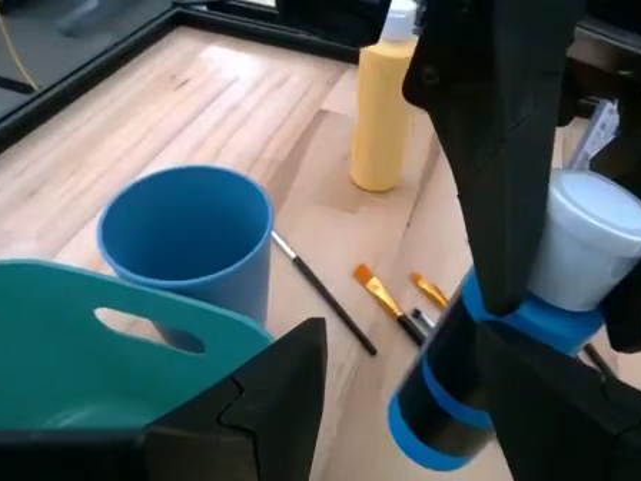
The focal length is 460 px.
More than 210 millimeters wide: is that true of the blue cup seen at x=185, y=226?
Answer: no
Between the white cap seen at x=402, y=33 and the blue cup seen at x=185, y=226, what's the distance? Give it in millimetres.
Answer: 212
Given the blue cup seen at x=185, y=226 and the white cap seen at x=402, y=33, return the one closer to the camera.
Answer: blue cup
